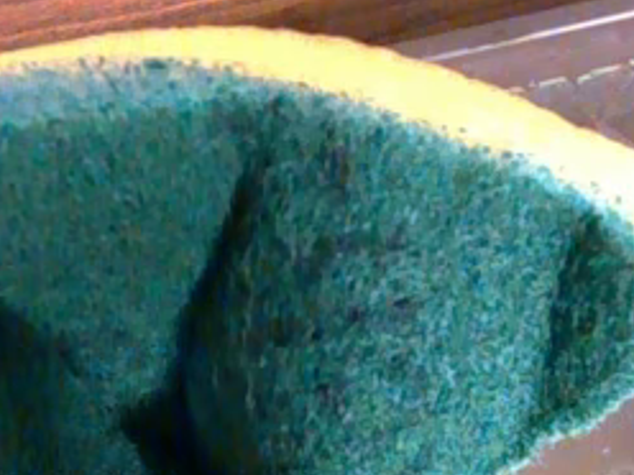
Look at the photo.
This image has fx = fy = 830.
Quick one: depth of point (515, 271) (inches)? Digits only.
3.0
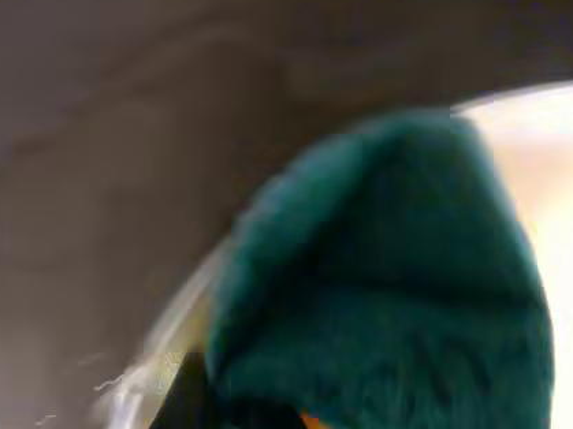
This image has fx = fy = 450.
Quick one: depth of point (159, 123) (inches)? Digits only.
3.6
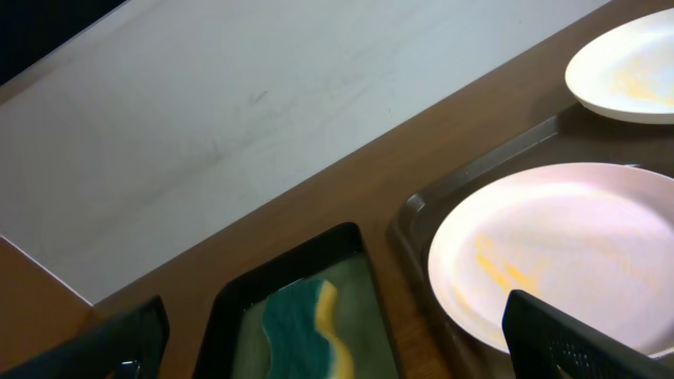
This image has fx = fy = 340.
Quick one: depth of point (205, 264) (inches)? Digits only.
22.6
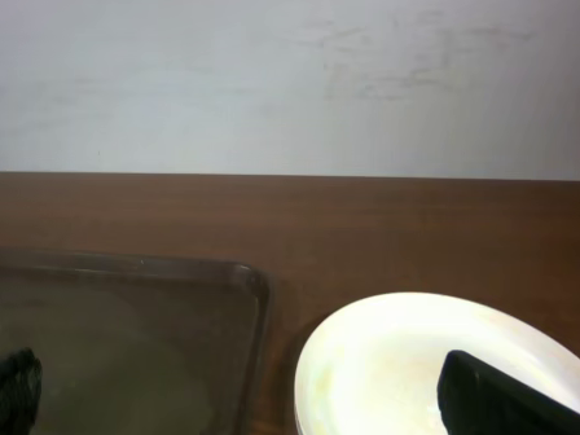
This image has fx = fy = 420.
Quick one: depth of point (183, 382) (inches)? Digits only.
11.6
